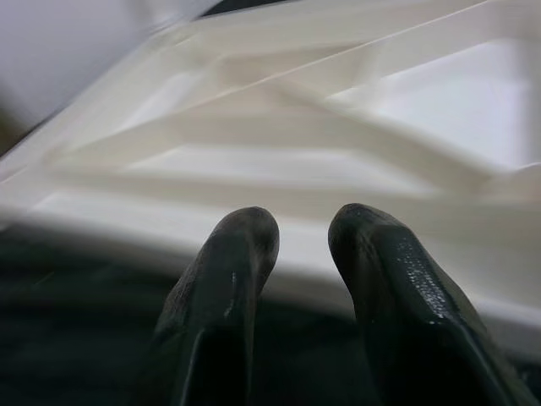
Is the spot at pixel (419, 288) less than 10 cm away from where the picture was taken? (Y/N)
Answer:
Y
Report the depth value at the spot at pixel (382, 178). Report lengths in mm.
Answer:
156 mm
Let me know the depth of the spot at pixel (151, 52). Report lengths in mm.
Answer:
391 mm
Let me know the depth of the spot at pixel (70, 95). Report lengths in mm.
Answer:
437 mm
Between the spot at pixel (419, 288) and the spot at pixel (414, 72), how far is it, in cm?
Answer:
19 cm
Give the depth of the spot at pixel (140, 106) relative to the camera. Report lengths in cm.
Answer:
33 cm
